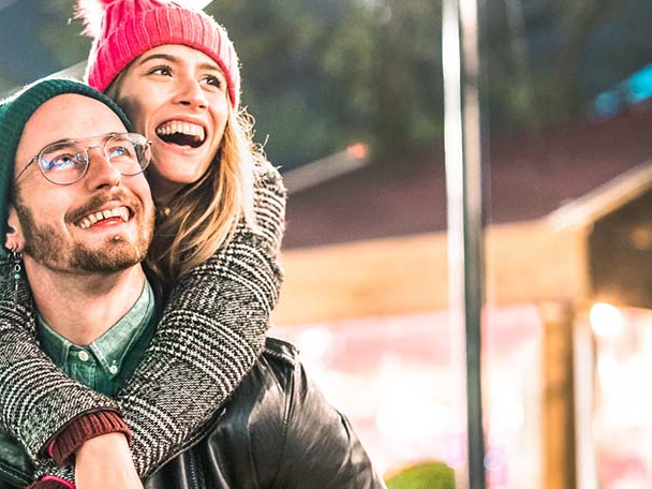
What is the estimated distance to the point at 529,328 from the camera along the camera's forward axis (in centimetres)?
504

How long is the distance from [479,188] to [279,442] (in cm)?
253

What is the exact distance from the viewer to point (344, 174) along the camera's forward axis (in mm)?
5876

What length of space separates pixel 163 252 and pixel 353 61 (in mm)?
11545

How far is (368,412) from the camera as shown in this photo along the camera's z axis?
5.46 m

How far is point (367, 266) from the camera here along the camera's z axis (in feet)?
15.1

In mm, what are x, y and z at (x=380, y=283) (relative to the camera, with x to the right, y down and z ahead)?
(165, 120, 4626)

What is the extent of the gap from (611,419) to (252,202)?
3.87 metres

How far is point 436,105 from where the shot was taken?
13403mm

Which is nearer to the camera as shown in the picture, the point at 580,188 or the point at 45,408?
the point at 45,408

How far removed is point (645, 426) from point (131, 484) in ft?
13.8

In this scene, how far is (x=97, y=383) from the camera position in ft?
5.06

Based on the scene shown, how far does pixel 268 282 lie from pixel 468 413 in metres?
2.33

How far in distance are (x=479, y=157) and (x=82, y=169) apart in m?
2.64

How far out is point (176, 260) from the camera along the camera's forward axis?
160 centimetres

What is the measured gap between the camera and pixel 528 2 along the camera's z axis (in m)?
13.9

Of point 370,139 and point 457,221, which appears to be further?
point 370,139

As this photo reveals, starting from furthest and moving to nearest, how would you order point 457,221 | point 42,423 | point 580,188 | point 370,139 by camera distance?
point 370,139, point 580,188, point 457,221, point 42,423

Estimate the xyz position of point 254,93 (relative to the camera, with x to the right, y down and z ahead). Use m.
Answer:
(-0.10, -0.22, 2.17)

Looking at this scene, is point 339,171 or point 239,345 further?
point 339,171

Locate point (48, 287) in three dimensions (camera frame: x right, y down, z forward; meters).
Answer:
(-0.29, 0.04, 1.56)

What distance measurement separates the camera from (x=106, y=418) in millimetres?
1424

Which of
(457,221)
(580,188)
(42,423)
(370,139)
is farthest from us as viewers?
(370,139)
